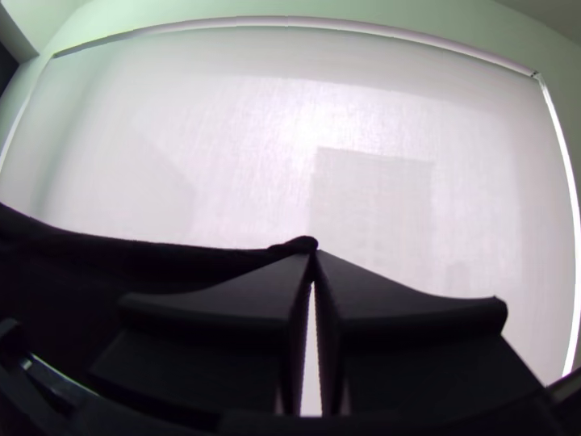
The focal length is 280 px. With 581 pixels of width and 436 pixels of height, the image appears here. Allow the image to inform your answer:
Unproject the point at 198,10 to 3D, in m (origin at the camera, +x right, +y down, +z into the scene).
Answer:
(-0.297, -0.609, 0.632)

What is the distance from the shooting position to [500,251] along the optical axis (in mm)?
424

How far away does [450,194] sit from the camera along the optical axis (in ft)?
1.50

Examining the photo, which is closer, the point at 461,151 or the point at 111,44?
the point at 461,151

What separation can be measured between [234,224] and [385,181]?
0.923 ft

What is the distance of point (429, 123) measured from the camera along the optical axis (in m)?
0.49

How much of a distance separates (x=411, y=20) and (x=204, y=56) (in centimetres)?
56.1

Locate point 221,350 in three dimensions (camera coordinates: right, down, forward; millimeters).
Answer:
(-12, 22, 41)

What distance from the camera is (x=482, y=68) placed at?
0.51 m

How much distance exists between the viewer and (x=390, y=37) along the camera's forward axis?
0.54 m

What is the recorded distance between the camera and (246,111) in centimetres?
53.1

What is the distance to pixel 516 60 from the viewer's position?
19.94 inches

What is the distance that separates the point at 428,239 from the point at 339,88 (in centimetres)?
35.1

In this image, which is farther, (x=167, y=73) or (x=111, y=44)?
(x=111, y=44)

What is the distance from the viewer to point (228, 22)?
0.59m

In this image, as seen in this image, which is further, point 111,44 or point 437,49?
point 111,44

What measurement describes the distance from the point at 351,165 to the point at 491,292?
14.51 inches

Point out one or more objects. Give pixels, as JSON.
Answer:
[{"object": "black cloth", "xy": [129, 258]}]
